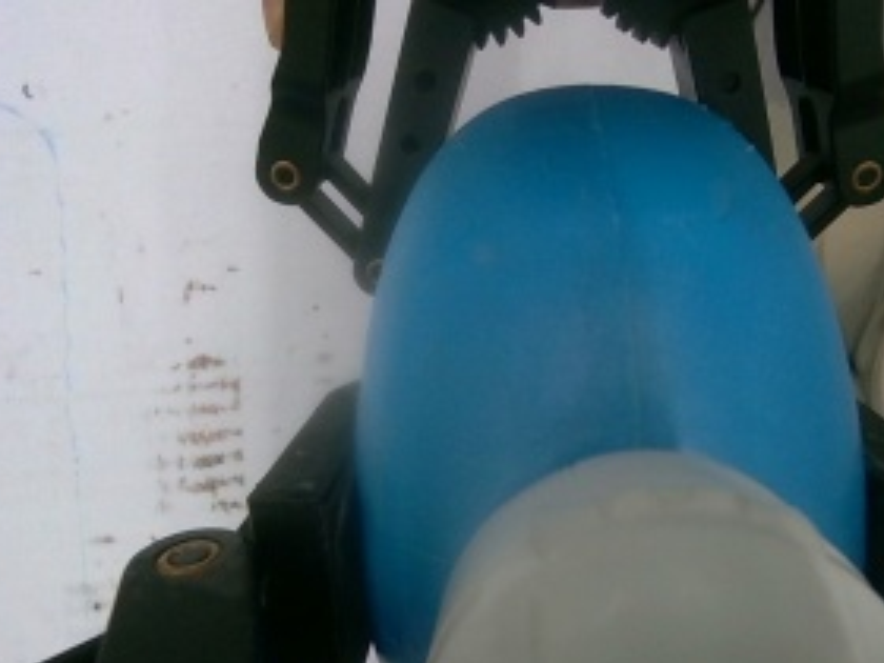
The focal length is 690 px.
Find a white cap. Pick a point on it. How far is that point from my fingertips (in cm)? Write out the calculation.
Where the fingertips would meet: pixel (579, 419), depth ≈ 11.2 cm
White cap: pixel (664, 626), depth ≈ 5.3 cm
Forward = object depth - fingertip depth = 5.3 - 11.2 = -5.9 cm
Right of the fingertips ≈ 0.1 cm
Down from the fingertips ≈ 1.3 cm
Straight-line distance = √(forward² + right² + down²) = √((-5.9)² + 0.1² + 1.3²) = 6.0 cm
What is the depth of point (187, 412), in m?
0.316
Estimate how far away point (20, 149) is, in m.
0.307
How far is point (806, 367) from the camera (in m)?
0.079
